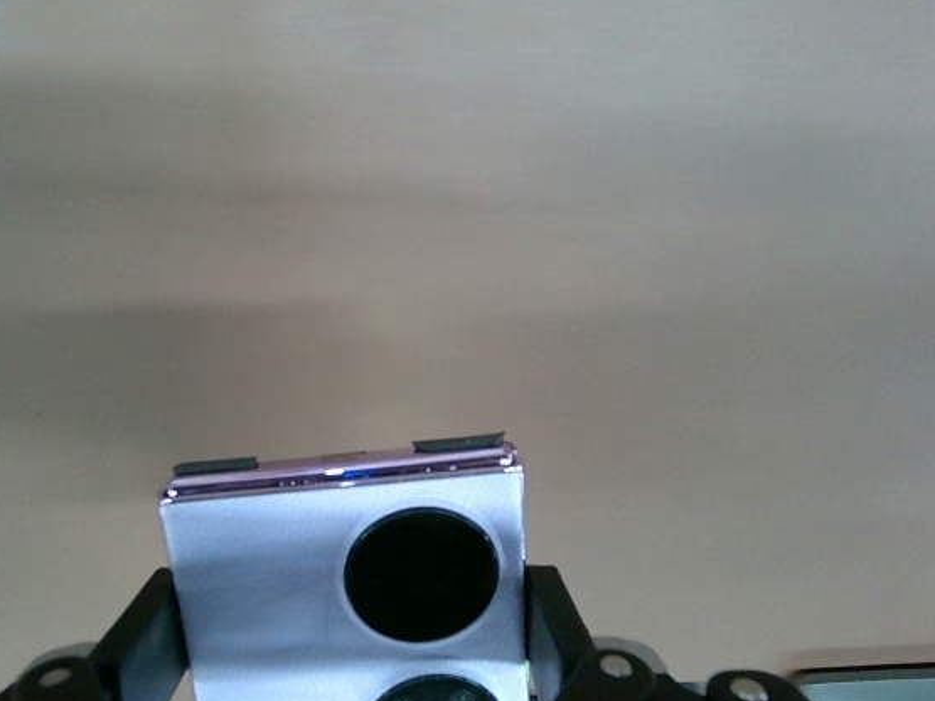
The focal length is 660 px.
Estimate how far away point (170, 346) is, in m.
0.278
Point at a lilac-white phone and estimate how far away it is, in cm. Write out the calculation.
Pixel: (347, 592)
Edges: (178, 594), (521, 584)
Size in pixels = √((521 − 178)² + (594 − 584)²) = 343 px
Actual size ≈ 7.3 cm
Distance from the camera = focal length × actual size / size in pixels = 660 × 7.3 / 343 = 14.0 cm
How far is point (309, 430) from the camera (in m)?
0.303
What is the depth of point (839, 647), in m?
0.417
